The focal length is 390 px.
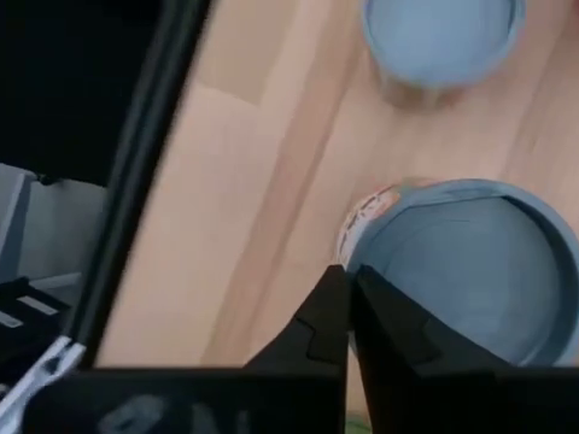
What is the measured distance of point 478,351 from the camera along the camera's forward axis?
5.9 cm

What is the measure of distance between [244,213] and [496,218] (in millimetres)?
152

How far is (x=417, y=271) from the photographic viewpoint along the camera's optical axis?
117 millimetres

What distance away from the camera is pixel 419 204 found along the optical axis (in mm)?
113

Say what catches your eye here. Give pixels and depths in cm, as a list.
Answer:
- blue-lidded can (472, 271): 11.7 cm

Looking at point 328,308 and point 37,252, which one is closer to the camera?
point 328,308

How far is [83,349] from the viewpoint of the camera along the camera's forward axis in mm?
266

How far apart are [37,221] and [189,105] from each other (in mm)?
1059

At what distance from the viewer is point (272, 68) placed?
0.760 feet

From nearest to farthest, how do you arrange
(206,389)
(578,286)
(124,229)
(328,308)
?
(206,389) → (328,308) → (578,286) → (124,229)

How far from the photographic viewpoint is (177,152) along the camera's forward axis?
0.248 m

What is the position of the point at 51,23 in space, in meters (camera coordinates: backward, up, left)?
(-0.378, 0.181, 0.222)

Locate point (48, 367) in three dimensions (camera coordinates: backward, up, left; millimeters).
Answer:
(-260, -97, 155)

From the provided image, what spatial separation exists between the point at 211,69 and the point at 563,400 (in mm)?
243

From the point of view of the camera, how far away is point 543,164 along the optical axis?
199mm

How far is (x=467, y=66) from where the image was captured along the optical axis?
0.158 meters

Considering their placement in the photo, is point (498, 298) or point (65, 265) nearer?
point (498, 298)

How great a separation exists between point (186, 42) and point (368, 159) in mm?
130
